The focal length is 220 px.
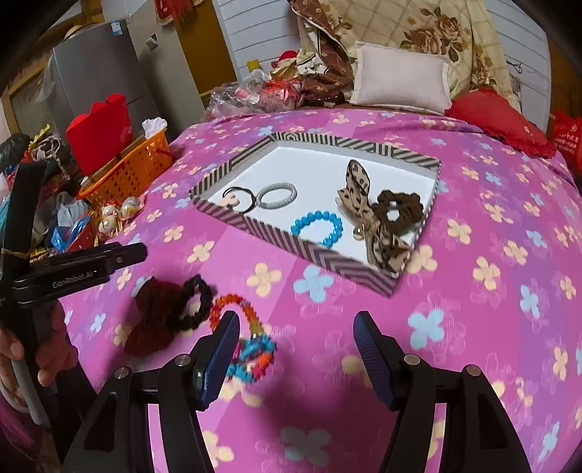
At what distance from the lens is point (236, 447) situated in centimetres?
13.0

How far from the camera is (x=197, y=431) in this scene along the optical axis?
4.5 centimetres

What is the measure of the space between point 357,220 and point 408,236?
0.061 metres

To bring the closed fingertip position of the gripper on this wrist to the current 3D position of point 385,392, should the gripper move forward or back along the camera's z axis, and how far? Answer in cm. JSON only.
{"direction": "back", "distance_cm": 6.2}

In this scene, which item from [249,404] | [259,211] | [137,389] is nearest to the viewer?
[137,389]

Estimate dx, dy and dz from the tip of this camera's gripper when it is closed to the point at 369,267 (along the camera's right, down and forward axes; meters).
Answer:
(0.060, -0.029, 0.042)

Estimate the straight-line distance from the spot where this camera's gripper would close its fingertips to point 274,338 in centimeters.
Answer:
7.1

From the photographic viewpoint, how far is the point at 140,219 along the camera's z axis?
1.303ft

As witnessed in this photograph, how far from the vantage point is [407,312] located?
0.579 feet

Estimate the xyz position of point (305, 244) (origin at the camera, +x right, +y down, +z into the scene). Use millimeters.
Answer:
(11, -13, 209)

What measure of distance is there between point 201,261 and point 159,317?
0.090 metres

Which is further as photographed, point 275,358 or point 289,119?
point 289,119

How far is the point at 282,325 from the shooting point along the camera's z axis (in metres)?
0.196

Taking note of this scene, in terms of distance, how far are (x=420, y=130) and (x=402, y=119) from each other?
8.5 cm

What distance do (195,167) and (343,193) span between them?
413 mm

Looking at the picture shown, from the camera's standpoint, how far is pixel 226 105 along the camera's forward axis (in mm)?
735

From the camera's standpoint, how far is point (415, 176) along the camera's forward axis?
289 millimetres

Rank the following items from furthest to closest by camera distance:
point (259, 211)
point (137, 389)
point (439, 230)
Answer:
point (259, 211)
point (439, 230)
point (137, 389)

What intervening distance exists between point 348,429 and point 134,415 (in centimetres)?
14.5

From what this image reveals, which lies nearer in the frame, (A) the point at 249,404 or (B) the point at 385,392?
(B) the point at 385,392

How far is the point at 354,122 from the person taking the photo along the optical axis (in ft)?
1.527

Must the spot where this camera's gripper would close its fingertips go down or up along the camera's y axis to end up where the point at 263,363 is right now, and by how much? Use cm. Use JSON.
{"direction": "down", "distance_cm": 5.0}

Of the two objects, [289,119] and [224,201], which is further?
[289,119]

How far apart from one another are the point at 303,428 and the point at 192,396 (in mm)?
117

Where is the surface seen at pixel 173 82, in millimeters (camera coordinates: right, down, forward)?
(-857, -1263, 1061)

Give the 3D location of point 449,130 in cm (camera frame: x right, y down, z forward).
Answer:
(39.4, -32.1, 39.3)

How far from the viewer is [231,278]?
0.242 metres
